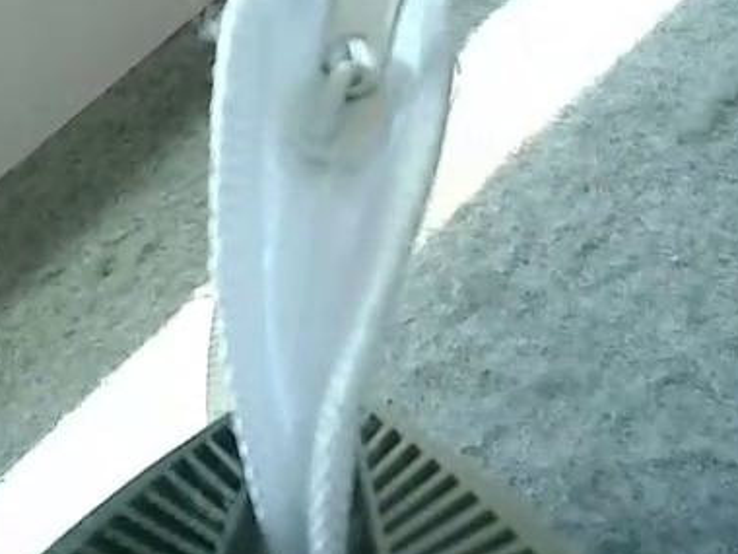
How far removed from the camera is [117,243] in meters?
0.404

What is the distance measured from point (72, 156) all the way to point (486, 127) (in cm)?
23.4

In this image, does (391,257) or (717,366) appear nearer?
(391,257)

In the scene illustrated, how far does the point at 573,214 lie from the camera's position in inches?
12.34

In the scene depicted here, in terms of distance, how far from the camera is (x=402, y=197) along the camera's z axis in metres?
0.120

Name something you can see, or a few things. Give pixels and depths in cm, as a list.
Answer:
- white zip tape (313, 290): 11.4 cm

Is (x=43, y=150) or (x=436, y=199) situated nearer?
(x=436, y=199)

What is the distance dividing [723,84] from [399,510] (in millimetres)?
274

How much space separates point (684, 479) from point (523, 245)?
101 mm

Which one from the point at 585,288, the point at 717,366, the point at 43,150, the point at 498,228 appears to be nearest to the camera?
the point at 717,366

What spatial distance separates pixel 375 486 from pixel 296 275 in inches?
1.12

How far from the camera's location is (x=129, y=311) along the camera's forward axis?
0.369 m

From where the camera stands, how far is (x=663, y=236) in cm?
29.4

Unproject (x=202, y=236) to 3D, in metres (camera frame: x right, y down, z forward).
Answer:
(-0.073, -0.018, 0.382)

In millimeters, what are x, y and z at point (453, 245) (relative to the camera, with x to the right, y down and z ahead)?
(31, -11, 325)

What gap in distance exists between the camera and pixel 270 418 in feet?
0.357

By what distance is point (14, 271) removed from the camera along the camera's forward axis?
420mm

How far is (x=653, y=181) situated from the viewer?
310mm
